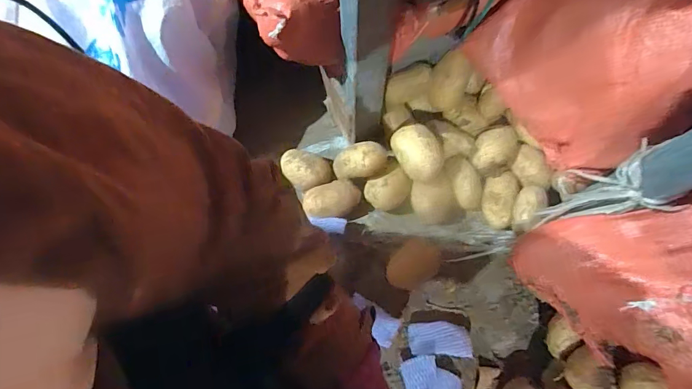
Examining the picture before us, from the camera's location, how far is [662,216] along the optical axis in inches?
19.91

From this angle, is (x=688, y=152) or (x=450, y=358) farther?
(x=450, y=358)

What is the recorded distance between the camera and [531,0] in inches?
20.78

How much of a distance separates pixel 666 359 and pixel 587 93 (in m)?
0.337

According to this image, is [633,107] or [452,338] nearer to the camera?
[633,107]

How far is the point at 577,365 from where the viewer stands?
1.893 feet

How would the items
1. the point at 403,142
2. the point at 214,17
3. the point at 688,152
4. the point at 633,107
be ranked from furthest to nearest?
the point at 403,142, the point at 214,17, the point at 633,107, the point at 688,152

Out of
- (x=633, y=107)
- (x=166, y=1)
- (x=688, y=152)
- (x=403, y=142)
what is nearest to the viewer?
(x=688, y=152)

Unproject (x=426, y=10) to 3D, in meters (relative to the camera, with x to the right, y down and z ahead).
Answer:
(0.098, -0.227, 0.509)

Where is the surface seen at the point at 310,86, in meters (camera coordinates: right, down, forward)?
(-0.073, -0.219, 0.837)

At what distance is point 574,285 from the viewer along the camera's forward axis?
578 mm

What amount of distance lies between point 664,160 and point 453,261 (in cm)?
34.6

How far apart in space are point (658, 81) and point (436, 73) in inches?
12.30

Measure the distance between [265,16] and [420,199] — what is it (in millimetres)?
386

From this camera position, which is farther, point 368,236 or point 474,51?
point 368,236

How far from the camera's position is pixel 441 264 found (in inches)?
28.03

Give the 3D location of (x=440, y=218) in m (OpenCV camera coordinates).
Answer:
(0.166, 0.042, 0.733)

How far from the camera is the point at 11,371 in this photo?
116mm

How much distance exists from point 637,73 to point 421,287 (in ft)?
1.379

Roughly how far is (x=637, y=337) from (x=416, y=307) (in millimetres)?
293

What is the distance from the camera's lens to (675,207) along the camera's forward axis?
494mm

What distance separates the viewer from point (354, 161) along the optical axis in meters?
0.685

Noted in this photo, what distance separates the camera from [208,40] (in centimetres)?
64.3
